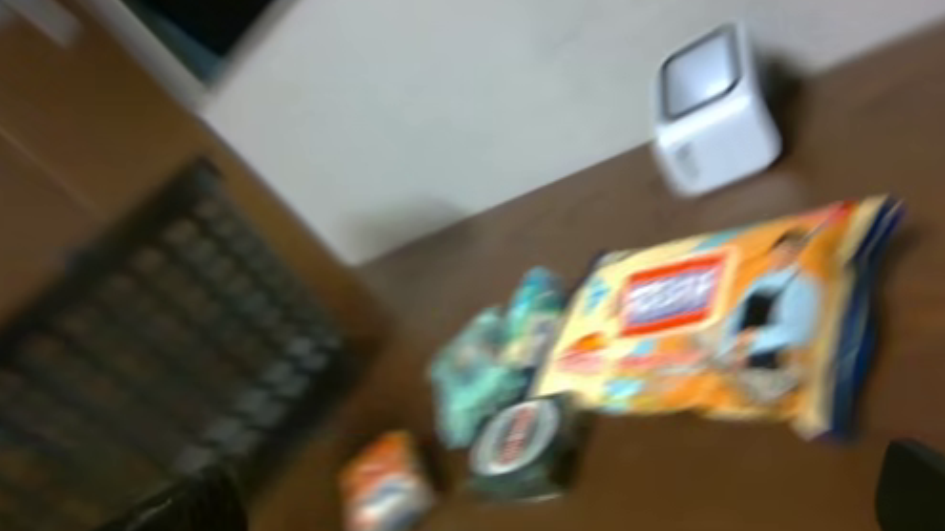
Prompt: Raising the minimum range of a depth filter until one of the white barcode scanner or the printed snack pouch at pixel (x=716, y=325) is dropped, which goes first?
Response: The printed snack pouch

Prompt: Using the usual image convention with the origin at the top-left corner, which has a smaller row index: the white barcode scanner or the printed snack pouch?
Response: The white barcode scanner

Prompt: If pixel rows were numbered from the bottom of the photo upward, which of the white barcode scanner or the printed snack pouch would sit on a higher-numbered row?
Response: The white barcode scanner

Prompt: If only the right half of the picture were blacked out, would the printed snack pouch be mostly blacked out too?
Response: Yes

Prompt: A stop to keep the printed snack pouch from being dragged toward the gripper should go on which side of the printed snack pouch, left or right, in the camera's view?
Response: Left

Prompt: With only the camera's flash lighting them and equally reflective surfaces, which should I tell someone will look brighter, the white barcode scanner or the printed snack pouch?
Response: The printed snack pouch

